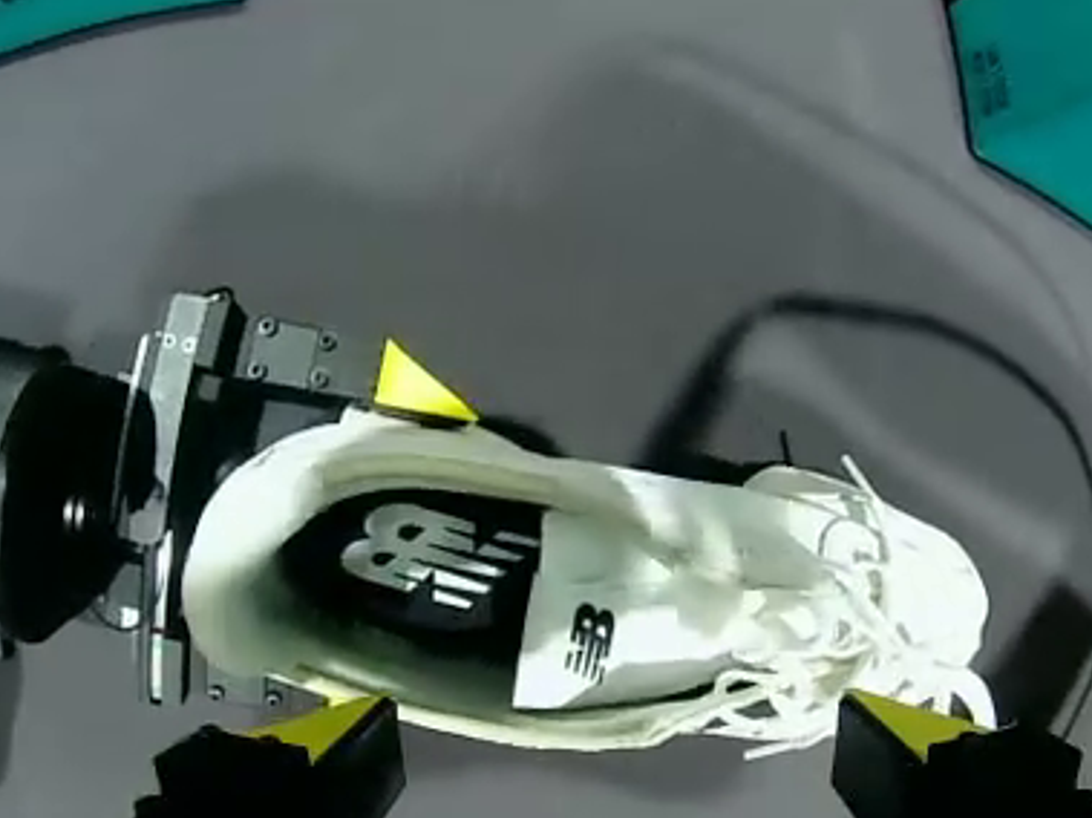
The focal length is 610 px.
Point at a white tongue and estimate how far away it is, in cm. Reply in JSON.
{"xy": [626, 629], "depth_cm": 16.1}
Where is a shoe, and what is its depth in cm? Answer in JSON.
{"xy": [370, 597], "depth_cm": 18.3}
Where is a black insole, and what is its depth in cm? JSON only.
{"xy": [427, 568], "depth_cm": 18.5}
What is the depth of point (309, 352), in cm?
16.9
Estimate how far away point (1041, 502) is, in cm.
29.6
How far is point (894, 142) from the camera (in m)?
0.260
